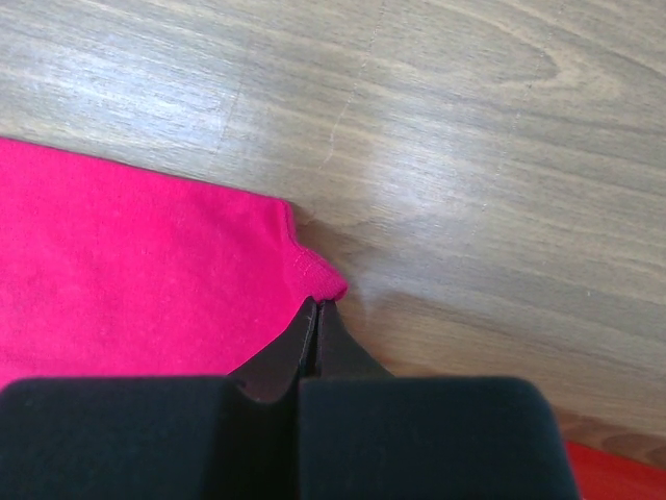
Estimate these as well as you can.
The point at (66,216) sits 7 inches from the camera.
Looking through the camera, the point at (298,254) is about 7 inches away.
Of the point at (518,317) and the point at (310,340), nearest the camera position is the point at (310,340).
